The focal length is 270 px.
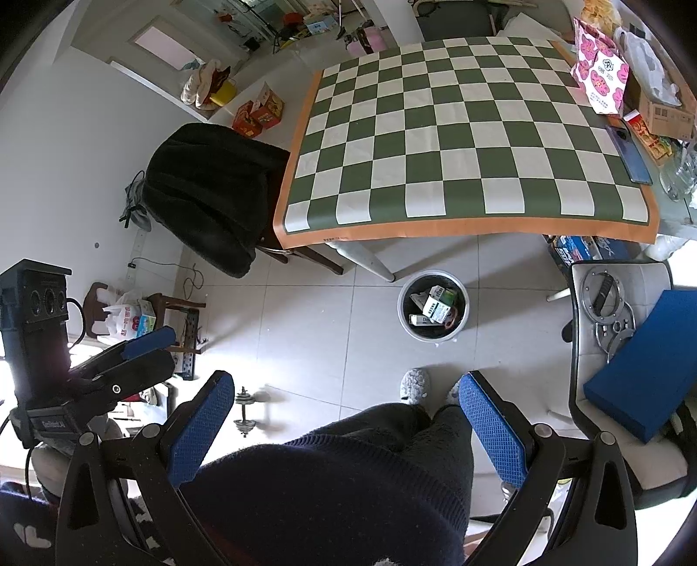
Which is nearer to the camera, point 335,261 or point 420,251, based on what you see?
point 420,251

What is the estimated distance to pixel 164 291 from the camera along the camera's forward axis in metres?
1.982

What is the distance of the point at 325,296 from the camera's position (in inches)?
55.18

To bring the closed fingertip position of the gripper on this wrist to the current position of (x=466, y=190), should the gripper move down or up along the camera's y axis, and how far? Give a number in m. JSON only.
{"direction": "up", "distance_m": 0.229}

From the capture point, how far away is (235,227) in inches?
41.65

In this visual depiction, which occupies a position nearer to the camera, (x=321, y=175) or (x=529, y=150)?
(x=529, y=150)

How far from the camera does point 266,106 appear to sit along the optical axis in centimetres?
179.2

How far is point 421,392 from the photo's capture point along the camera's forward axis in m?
1.010

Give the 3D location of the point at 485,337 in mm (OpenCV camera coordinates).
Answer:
(584, 173, 1012)

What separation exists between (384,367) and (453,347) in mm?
326

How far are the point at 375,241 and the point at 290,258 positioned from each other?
0.531 meters

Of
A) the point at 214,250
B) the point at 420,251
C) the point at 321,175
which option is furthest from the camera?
the point at 420,251

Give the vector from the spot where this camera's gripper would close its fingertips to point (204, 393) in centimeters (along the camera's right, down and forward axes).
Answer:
(-5.3, -0.1, -4.5)

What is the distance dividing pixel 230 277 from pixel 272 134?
4.332ft

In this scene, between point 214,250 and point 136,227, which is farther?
point 136,227

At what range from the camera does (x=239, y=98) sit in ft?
8.735

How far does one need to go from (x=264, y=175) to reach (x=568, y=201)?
3.766 ft

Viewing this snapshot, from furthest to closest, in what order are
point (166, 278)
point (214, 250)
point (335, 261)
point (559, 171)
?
point (166, 278)
point (335, 261)
point (214, 250)
point (559, 171)

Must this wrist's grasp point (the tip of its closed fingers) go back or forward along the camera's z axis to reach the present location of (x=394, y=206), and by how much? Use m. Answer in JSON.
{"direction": "forward", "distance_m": 0.363}

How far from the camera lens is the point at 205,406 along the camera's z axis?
0.080m

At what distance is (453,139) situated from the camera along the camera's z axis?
0.458 m

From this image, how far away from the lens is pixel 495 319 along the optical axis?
3.298 ft

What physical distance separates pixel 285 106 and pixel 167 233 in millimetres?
1604

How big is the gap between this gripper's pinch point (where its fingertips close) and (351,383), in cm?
117.6

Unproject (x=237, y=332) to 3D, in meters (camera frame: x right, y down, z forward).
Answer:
(-0.714, 0.236, 1.654)

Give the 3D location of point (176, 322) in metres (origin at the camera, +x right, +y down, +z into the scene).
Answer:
(-1.490, 0.227, 2.007)

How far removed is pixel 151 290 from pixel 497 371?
2.476m
